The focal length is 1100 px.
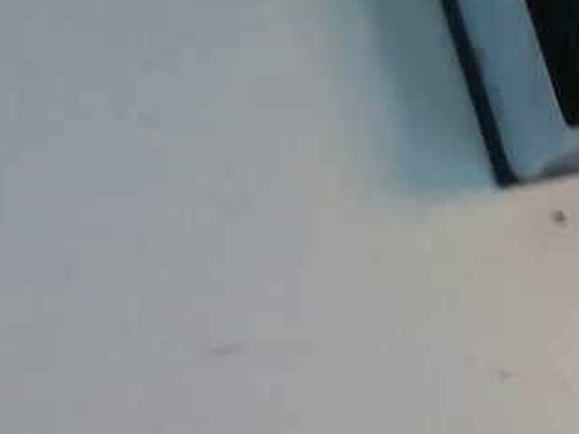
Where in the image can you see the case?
(504,57)

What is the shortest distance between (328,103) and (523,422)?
102 mm

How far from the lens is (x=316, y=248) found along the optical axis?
0.29m

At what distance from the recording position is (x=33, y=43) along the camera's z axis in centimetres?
30.3

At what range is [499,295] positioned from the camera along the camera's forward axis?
29.6 centimetres

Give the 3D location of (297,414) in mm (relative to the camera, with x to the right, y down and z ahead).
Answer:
(2, 50, 278)

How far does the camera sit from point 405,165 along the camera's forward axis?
306 mm

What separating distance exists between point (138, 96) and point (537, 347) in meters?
0.13

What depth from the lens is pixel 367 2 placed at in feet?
1.06

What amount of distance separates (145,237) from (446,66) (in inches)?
3.94

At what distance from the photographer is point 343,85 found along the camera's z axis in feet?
1.02

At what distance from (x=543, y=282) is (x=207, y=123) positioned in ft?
0.33

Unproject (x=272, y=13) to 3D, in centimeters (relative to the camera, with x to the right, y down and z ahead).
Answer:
(-0.5, -5.8, 31.7)

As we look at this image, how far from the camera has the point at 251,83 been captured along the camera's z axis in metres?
0.31

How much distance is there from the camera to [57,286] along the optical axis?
0.924 ft
